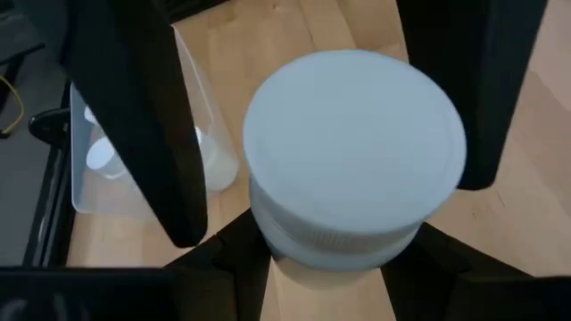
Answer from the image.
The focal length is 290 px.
Planning a pinch grasp on the white-capped pill bottle at pixel (352, 160): how wide is it?
1.4 inches
